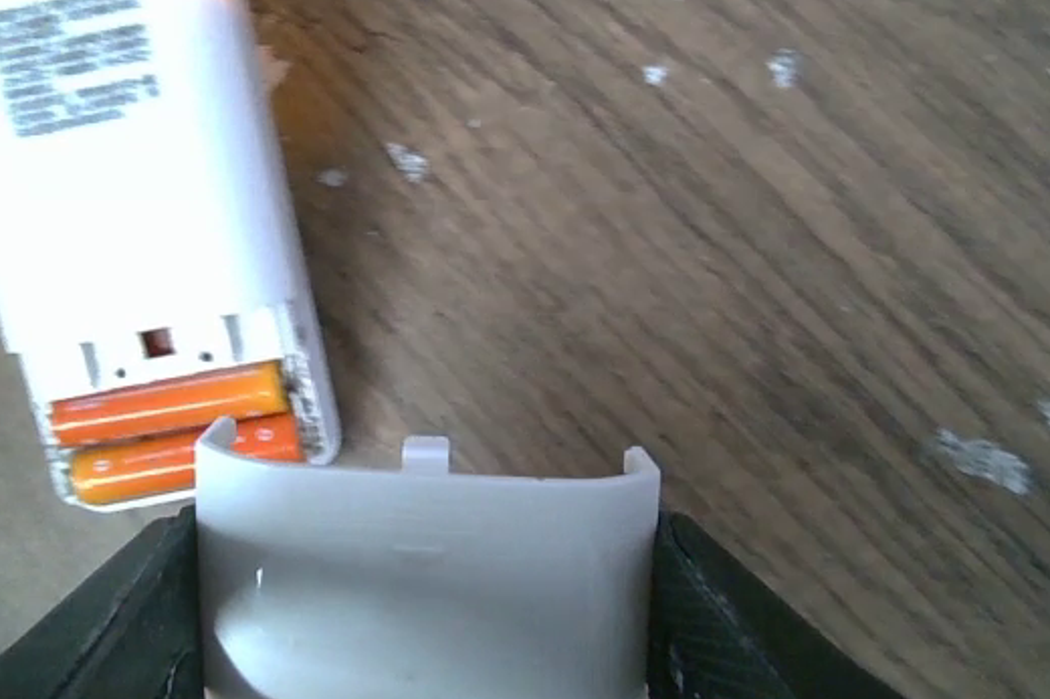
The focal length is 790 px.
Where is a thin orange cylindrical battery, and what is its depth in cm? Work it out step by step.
Position in the image: (239, 392)
Opposite edges: (51, 429), (281, 387)
Apparent size = √((281 - 51)² + (429 - 387)²) = 234 px
Actual size ≈ 4.2 cm
Distance = focal length · actual size / apparent size = 790 · 4.2 / 234 = 14.2 cm
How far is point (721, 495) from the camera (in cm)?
14.1
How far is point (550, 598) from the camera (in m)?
0.08
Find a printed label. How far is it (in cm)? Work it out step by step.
Position in the image: (73, 57)
Opposite edges: (1, 76), (149, 45)
Apparent size = √((149 - 1)² + (76 - 45)²) = 151 px
Actual size ≈ 2.6 cm
Distance = focal length · actual size / apparent size = 790 · 2.6 / 151 = 13.6 cm
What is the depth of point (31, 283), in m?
0.14
